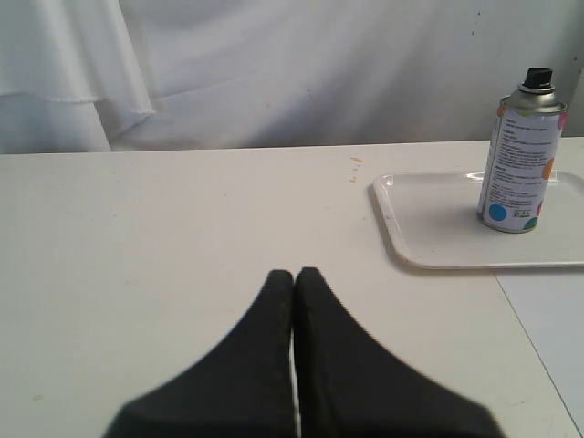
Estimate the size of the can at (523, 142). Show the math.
Actual span ≈ 16.4 cm
Edge pixels: (500, 230), (544, 68)
Apparent span = √((544 − 500)² + (230 − 68)²) = 168 px
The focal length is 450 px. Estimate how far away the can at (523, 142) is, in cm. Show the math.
Distance = focal length × actual span ÷ apparent span = 450 × 16.4 ÷ 168 = 43.9 cm
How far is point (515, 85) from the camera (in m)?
0.810
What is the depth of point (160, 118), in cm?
82.1
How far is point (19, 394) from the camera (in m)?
0.327
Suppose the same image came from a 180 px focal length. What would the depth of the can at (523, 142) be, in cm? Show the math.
Distance = focal length × actual span ÷ apparent span = 180 × 16.4 ÷ 168 = 17.6 cm
